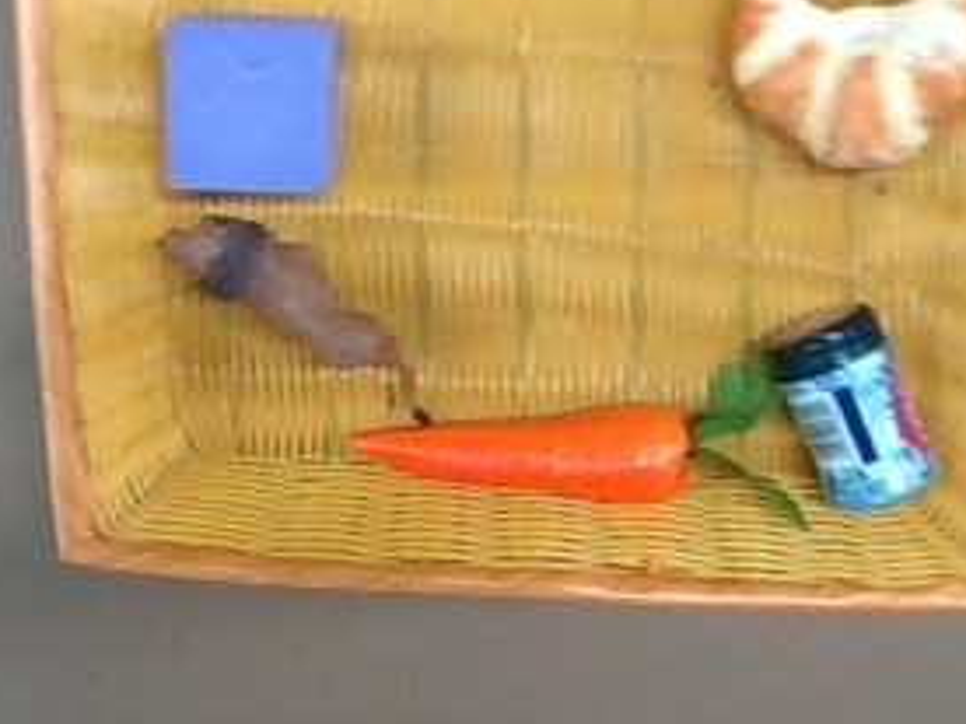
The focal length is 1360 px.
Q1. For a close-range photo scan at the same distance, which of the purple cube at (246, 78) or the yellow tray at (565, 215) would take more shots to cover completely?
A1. the yellow tray

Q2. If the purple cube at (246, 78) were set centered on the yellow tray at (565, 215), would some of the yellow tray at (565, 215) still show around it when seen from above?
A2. yes

